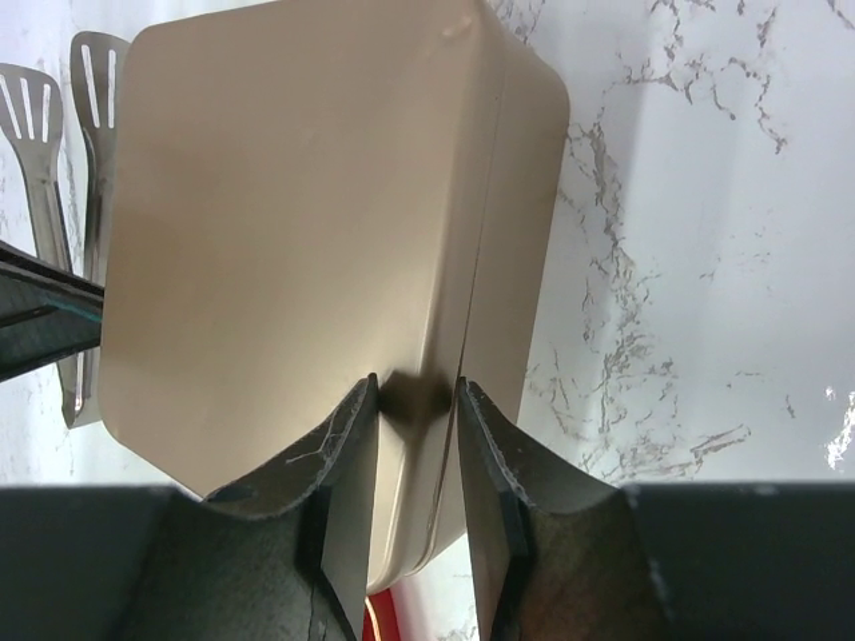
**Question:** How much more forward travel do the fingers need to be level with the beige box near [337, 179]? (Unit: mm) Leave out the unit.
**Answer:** 55

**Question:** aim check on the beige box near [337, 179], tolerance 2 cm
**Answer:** No.

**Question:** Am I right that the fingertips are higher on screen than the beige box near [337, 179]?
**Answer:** No.

